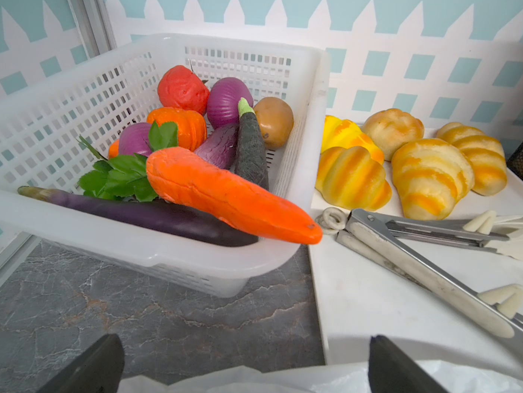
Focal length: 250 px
- For the thin white plastic bag at [326, 390] and the purple onion at [230, 88], which is farther from the camera?
- Of the thin white plastic bag at [326, 390] and the purple onion at [230, 88], the more distant from the viewpoint is the purple onion.
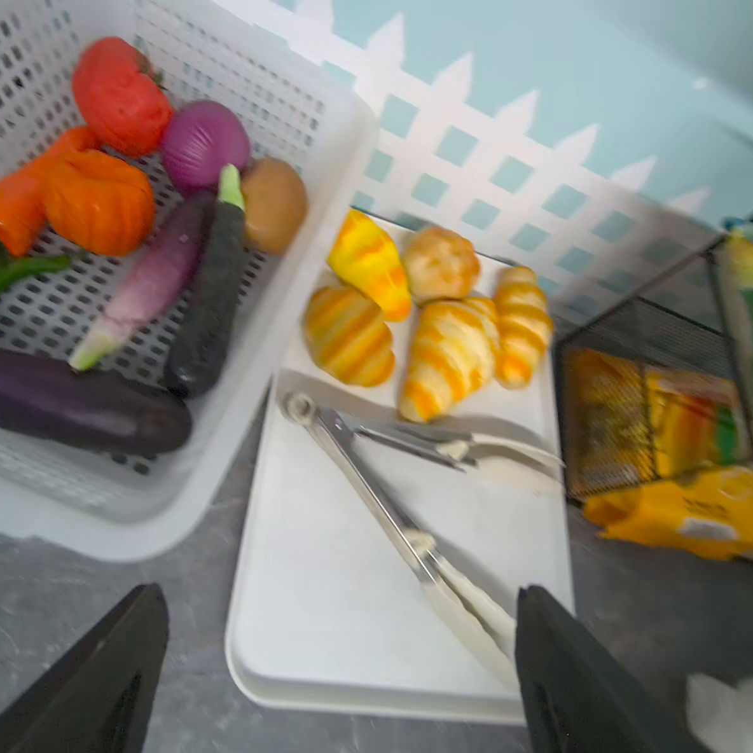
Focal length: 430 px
- For the dark aubergine at [94, 411] and the red tomato at [123, 104], which is farther from the camera?
- Of the dark aubergine at [94, 411] and the red tomato at [123, 104], the more distant from the viewpoint is the red tomato.
